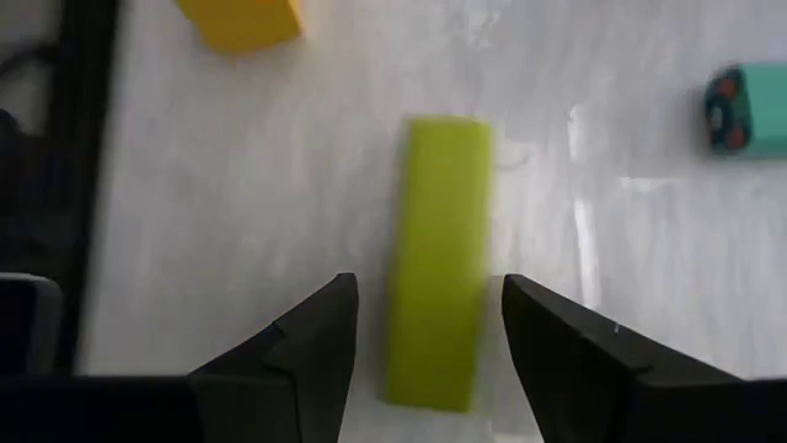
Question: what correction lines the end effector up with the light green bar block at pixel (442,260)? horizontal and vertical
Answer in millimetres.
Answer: 2 mm to the right and 10 mm up

